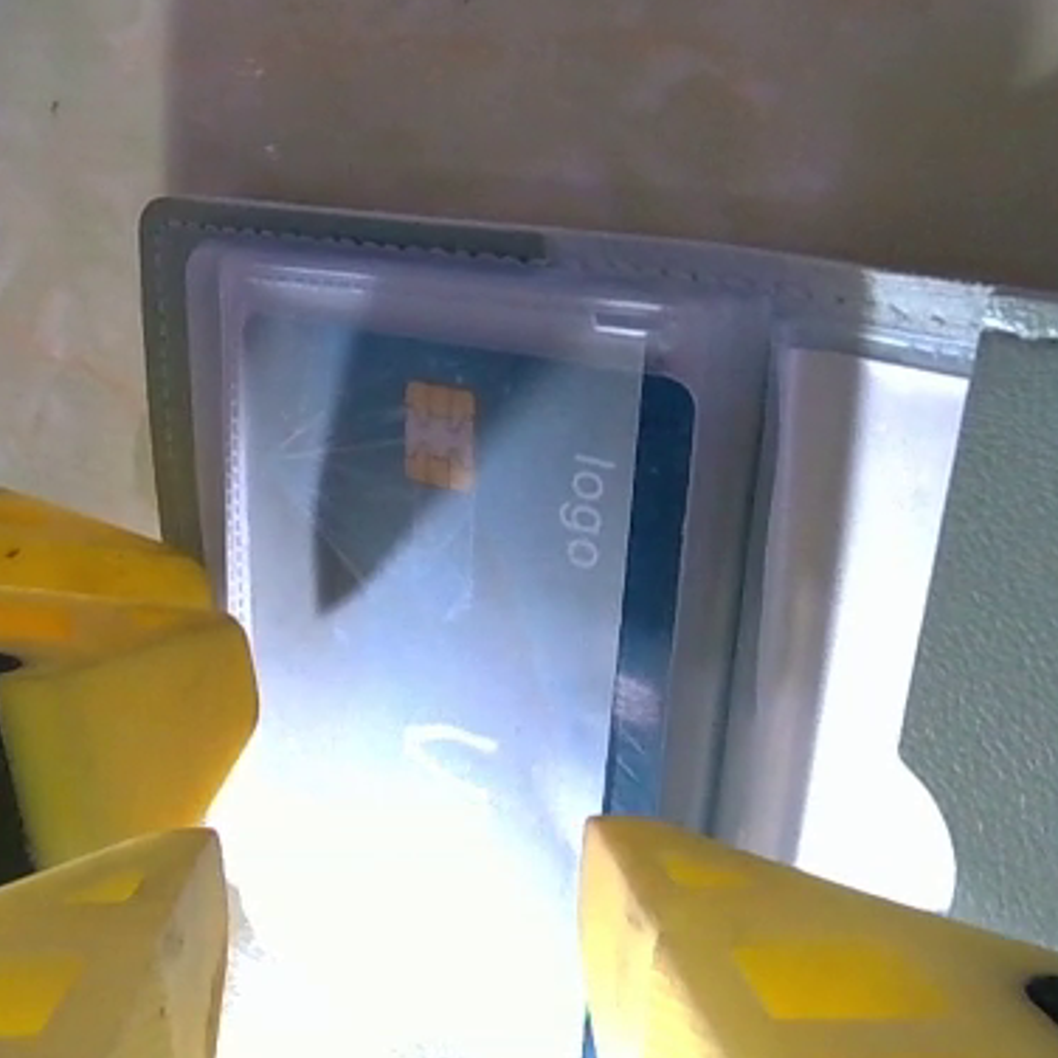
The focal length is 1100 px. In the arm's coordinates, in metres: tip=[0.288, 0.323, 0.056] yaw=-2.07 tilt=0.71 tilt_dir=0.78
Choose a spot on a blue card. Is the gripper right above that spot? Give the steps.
Blue card: at (488, 530)
Going straight down, the gripper lands at: (583, 733)
Gap right in the image ~ -0.011 m
Gap up in the image ~ 0.020 m
Image right, in the arm's axes = (cos(yaw), sin(yaw)) = (cos(-2.07), sin(-2.07)) = (-0.479, -0.878)
Image up, in the arm's axes = (-sin(yaw), cos(yaw)) = (0.878, -0.479)
Move = gap right * image right + gap up * image up = -0.011 * (-0.479, -0.878) + 0.020 * (0.878, -0.479) = (0.023, 0.000) m
Goal = tip + move = (0.288, 0.323) + (0.023, 0.000) = (0.311, 0.323) m
Distance to move = sqrt(0.023**2 + 0.000**2) = 0.023 m
Lined up (within 0.02 m)? 0.023 >= 0.02, so no
